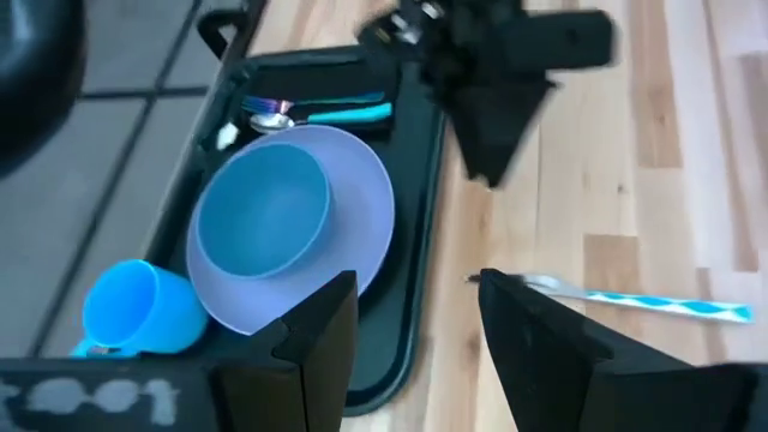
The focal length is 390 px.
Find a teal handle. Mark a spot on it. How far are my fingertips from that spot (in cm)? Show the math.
Where the fingertips would meet: pixel (422, 287), depth: about 11.0 cm
Teal handle: pixel (369, 114), depth: about 48.5 cm
Forward = object depth - fingertip depth = 48.5 - 11.0 = 37.5 cm
Right of the fingertips: about -3.2 cm
Down from the fingertips: about -15.0 cm
Distance = sqrt(forward^2 + right^2 + down^2) = sqrt(37.5^2 + (-3.2)^2 + (-15.0)^2) = 40.5 cm
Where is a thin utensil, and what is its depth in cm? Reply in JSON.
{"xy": [268, 124], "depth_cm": 52.6}
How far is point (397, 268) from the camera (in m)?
0.409
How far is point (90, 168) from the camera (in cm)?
196.9
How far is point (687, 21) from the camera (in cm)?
43.7
